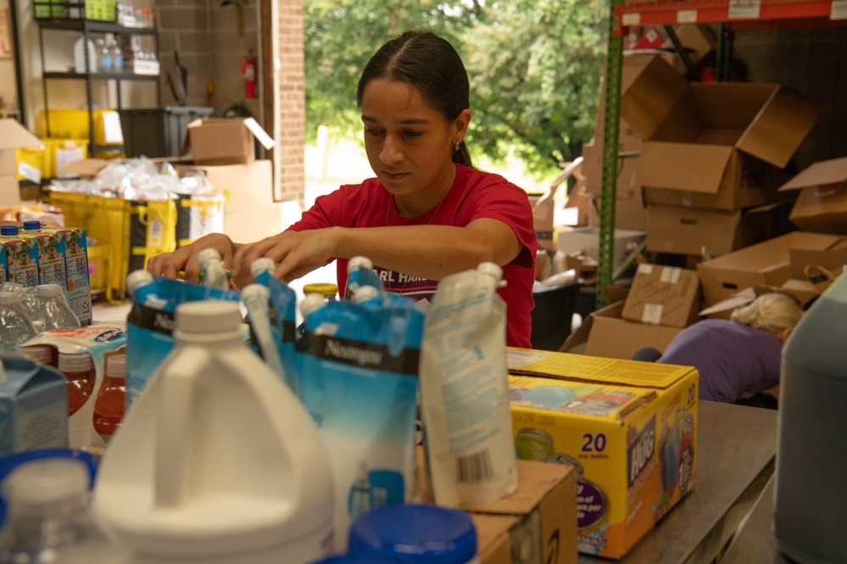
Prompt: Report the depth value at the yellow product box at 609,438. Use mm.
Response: The range from the camera to the yellow product box at 609,438 is 1658 mm.

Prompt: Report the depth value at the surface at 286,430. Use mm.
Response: The range from the camera to the surface at 286,430 is 1268 mm.

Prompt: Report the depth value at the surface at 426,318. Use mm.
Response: The range from the camera to the surface at 426,318 is 1461 mm.

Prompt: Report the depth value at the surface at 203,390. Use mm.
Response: The range from the camera to the surface at 203,390 is 1265 mm.

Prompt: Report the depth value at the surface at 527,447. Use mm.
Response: The range from the camera to the surface at 527,447 is 1708 mm.

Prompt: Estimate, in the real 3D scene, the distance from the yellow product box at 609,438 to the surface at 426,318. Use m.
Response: From the yellow product box at 609,438 to the surface at 426,318 it is 0.333 m.

